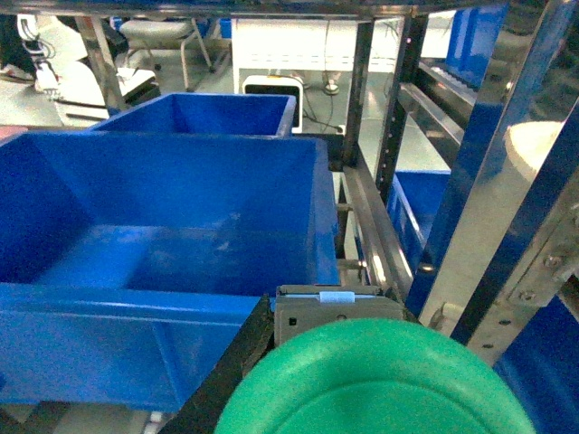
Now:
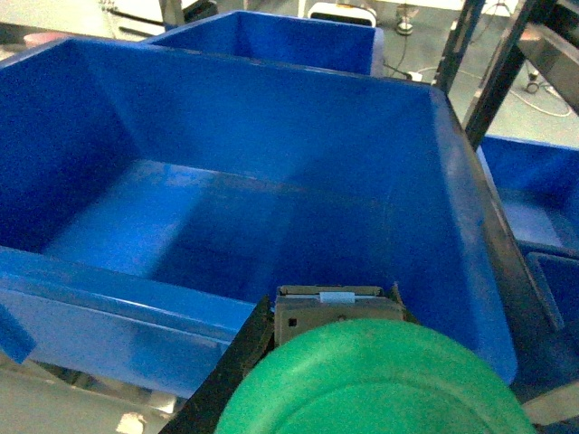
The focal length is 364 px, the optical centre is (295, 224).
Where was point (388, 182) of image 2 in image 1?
[302, 216]
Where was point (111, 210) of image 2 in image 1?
[69, 269]
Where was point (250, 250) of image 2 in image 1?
[191, 285]
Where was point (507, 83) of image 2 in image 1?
[399, 128]
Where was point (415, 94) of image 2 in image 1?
[305, 146]
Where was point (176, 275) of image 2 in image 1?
hidden
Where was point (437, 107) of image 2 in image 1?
[319, 154]
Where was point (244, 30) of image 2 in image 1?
[179, 108]
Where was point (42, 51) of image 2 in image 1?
[1, 146]
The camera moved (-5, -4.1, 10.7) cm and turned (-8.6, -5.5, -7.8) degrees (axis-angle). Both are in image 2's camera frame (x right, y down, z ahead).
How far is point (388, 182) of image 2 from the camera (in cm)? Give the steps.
Match in image 1: (302, 216)
Lens distortion: small
With the camera's turn undone = (302, 216) rotated by (8.6, 5.5, 7.8) degrees = (342, 164)
Disparity in x = 342 − 388 = -46 px
Pixels from centre = 342 − 295 = 47 px
Depth = (focal length × move right − pixels from centre × move ahead) / disparity = (364 × (-5) − 47 × 10.7) / (-46) = (-1820 − 502.9) / (-46) = -2322.9 / (-46) = 50.5 cm
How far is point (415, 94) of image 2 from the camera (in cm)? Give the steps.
Match in image 1: (305, 146)
Lens distortion: small
With the camera's turn undone = (305, 146) rotated by (8.6, 5.5, 7.8) degrees = (356, 90)
Disparity in x = 356 − 415 = -59 px
Pixels from centre = 356 − 295 = 61 px
Depth = (focal length × move right − pixels from centre × move ahead) / disparity = (364 × (-5) − 61 × 10.7) / (-59) = (-1820 − 652.7) / (-59) = -2472.7 / (-59) = 41.9 cm
